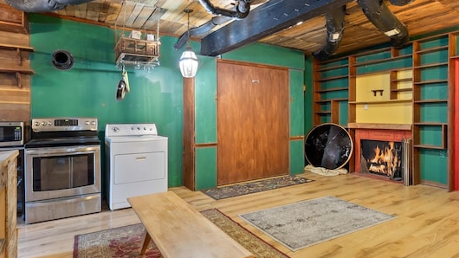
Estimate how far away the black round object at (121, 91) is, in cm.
359.2
